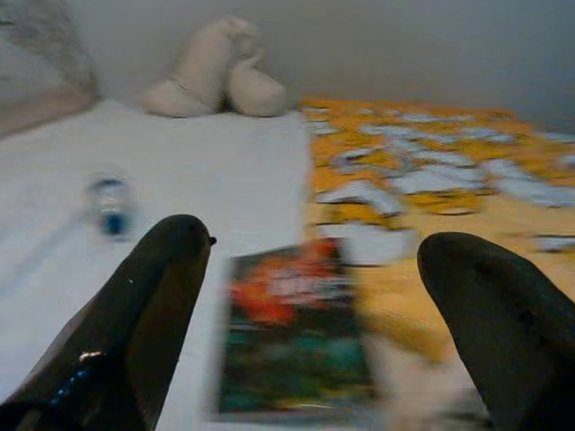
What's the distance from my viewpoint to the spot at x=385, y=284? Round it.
About 39 centimeters from the camera.
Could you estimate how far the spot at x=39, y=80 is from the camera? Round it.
108 centimeters or so.
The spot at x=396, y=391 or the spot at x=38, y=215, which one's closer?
The spot at x=396, y=391 is closer.
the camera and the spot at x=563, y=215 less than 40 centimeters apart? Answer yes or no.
no
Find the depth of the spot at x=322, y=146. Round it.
About 88 centimeters from the camera.
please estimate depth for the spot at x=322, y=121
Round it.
I'd estimate 110 centimeters.
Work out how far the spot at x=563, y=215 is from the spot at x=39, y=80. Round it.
It's about 133 centimeters.
